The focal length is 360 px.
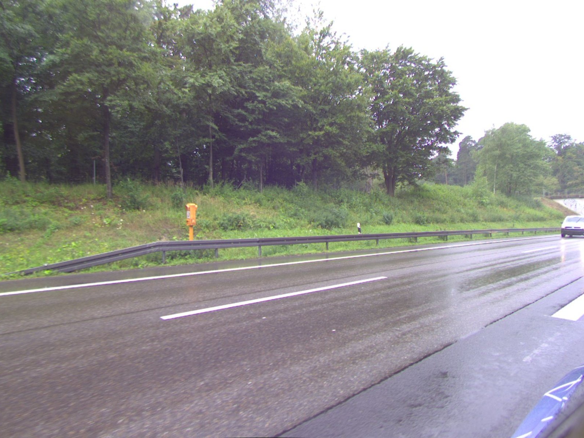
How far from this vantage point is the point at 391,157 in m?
34.0

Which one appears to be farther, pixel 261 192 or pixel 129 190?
pixel 261 192

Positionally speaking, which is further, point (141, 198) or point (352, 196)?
point (352, 196)

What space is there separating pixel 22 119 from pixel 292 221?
13615 mm

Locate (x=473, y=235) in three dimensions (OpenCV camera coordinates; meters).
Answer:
(13.47, 1.18, 28.10)

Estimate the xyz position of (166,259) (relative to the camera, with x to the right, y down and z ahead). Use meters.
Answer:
(-4.17, 1.31, 11.79)

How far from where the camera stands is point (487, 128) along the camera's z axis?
5497 centimetres

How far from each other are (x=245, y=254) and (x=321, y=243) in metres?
4.95

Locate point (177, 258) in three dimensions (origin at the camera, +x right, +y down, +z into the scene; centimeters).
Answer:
(-386, 129, 1201)

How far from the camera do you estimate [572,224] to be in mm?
34513

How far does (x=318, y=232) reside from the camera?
1959 centimetres

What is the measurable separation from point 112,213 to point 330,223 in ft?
39.1

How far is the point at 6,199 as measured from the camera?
1281 cm

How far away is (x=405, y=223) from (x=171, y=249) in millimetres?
18505

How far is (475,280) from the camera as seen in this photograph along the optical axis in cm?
893

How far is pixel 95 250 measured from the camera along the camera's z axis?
37.8 feet

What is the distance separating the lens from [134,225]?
14167 millimetres

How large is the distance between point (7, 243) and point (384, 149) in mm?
30329

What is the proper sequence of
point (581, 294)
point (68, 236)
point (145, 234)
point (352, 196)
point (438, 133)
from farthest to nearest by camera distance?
point (438, 133) > point (352, 196) > point (145, 234) > point (68, 236) > point (581, 294)

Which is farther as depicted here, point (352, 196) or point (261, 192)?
point (352, 196)

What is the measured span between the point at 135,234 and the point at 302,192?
12987mm

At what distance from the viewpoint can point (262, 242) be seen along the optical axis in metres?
14.4

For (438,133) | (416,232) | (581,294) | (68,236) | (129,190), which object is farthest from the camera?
(438,133)
